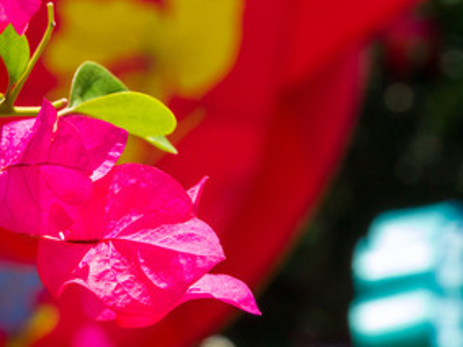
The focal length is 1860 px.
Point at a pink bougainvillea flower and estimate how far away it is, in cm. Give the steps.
Position in the image: (138, 251)
Edge pixels: (41, 241), (246, 285)
Apparent size = sqrt((246 - 41)^2 + (285 - 241)^2) = 210 px
Real size: about 5.4 cm
Depth = focal length * real size / apparent size = 1860 * 5.4 / 210 = 47.8 cm
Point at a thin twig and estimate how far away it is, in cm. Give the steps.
Position in the image: (35, 58)
Edge pixels: (8, 107), (53, 4)
Apparent size = sqrt((53 - 8)^2 + (107 - 4)^2) = 112 px
Real size: about 3.0 cm
Depth = focal length * real size / apparent size = 1860 * 3.0 / 112 = 49.8 cm
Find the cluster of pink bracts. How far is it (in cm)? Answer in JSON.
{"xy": [102, 220], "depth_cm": 48.2}
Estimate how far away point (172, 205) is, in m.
0.48
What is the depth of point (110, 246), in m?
0.48
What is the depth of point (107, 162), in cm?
48.6
